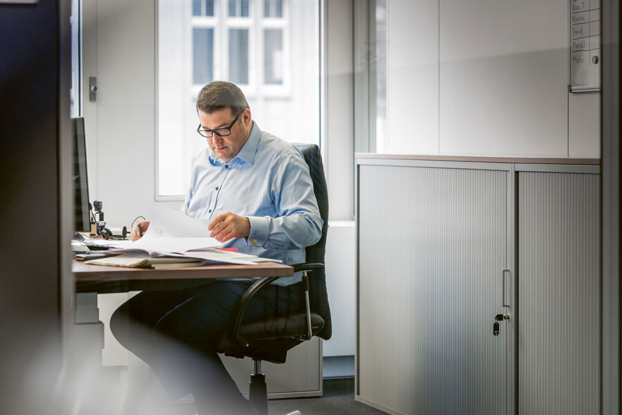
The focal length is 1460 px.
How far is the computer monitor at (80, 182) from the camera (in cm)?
439.1
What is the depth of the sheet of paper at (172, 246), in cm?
491.2
